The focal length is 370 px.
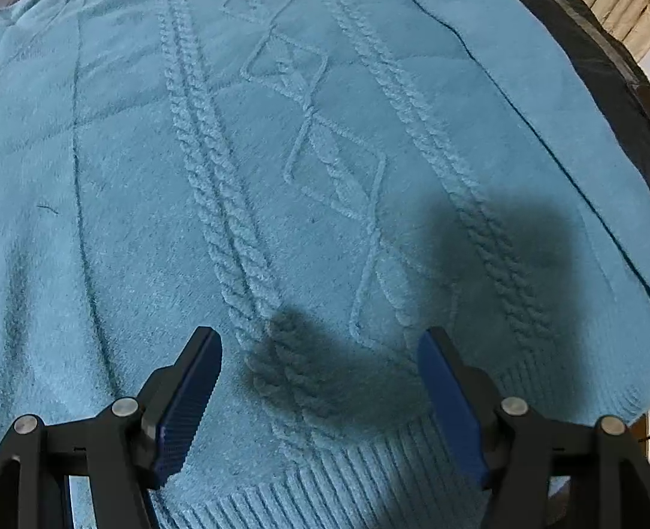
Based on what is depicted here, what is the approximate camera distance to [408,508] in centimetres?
14.0

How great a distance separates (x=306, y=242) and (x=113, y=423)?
12.4cm

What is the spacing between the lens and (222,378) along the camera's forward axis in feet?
0.49

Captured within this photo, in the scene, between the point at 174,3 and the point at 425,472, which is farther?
the point at 174,3

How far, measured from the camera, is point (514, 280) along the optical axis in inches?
7.29

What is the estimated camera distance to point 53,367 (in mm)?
138

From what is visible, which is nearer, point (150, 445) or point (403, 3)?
point (150, 445)

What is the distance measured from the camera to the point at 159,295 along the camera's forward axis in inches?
6.24

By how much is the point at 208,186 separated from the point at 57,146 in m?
0.11

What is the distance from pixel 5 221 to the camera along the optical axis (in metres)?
0.15

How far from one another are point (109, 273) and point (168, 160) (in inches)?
2.66

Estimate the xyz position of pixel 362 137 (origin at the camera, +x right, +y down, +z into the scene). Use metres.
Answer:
(0.022, -0.072, 0.202)

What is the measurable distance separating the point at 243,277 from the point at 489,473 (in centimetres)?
13.2

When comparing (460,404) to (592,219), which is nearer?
(460,404)

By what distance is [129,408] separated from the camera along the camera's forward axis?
2.91 inches

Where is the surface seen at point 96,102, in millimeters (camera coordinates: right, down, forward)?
(-147, -101, 188)

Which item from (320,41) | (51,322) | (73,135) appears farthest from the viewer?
(320,41)

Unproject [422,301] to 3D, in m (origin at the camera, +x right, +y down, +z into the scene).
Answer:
(0.047, 0.018, 0.175)

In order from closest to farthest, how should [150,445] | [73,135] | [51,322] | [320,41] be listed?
[150,445] < [51,322] < [73,135] < [320,41]

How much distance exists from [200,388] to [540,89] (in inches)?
12.20

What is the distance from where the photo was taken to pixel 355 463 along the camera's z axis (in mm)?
145

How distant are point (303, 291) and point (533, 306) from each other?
0.13m

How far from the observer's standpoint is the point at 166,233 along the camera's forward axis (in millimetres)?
168
